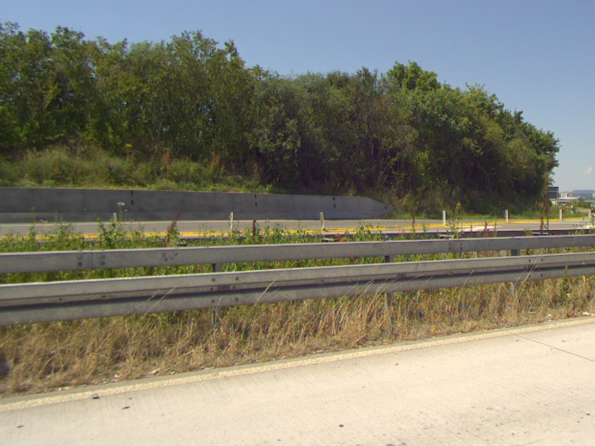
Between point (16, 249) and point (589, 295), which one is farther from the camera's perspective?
point (589, 295)

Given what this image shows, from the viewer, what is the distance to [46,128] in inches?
866

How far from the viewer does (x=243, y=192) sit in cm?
2364

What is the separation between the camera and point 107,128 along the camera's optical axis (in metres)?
22.5

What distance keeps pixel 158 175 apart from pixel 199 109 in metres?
4.28

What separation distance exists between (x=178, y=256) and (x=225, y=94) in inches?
823

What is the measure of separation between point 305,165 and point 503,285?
789 inches

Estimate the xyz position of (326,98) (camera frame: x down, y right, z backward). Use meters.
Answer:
(-6.17, 1.54, -27.90)

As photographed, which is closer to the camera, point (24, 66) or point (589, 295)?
point (589, 295)

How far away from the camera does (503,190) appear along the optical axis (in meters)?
46.5

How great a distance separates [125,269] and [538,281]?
18.6ft

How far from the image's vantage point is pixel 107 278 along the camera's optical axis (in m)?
6.00

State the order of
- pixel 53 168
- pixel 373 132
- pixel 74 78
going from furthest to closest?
pixel 373 132 > pixel 74 78 > pixel 53 168

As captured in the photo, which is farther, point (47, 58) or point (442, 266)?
point (47, 58)

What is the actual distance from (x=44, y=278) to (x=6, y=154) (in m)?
17.2

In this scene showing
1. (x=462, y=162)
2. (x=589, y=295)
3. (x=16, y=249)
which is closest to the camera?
(x=16, y=249)

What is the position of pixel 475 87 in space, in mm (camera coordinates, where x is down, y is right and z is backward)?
(-10838, 14862, -43342)

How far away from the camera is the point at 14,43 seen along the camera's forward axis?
21.3 meters

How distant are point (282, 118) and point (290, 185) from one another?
3.03 meters

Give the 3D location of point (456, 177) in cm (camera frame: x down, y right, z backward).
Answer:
(-284, 1047, -3476)

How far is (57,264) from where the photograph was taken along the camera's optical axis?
197 inches

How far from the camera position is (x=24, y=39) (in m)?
23.2

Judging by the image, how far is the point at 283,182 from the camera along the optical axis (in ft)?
85.2
